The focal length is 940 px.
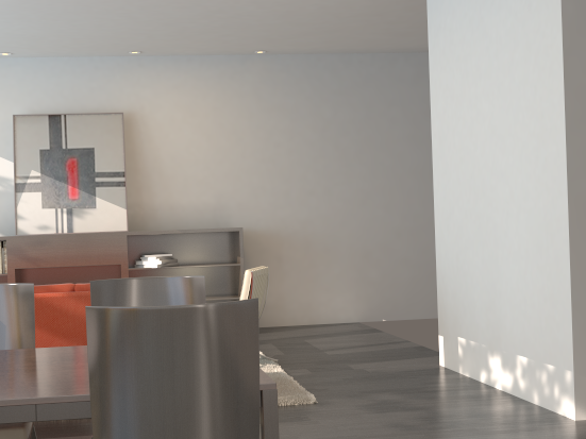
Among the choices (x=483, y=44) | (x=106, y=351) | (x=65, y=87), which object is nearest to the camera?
(x=106, y=351)

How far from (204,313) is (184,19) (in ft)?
22.5

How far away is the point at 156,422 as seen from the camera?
8.09 feet

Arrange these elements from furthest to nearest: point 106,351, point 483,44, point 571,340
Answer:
point 483,44, point 571,340, point 106,351

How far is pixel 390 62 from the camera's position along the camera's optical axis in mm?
11189

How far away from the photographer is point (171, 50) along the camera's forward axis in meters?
10.4

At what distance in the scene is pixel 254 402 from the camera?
2599mm

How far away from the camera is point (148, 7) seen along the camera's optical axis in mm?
8375

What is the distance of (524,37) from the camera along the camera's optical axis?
5.89m

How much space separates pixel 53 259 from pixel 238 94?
9.38ft

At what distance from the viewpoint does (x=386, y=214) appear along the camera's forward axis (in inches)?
439

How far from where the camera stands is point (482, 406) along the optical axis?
5876 mm

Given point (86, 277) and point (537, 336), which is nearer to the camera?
point (537, 336)

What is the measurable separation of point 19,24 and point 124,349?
23.1ft

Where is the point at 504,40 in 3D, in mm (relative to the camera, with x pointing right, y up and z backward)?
(1361, 1151, -6186)

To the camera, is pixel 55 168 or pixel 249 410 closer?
pixel 249 410

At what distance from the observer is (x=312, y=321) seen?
10973 millimetres

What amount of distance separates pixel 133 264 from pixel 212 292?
94 cm

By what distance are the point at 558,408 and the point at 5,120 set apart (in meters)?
7.08

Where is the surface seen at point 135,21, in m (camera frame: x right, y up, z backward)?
(-1.49, 1.87, -8.89)

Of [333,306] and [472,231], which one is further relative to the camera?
[333,306]

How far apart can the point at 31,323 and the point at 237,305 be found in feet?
5.14

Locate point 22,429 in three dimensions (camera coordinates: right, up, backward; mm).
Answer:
(-970, -756, -3329)
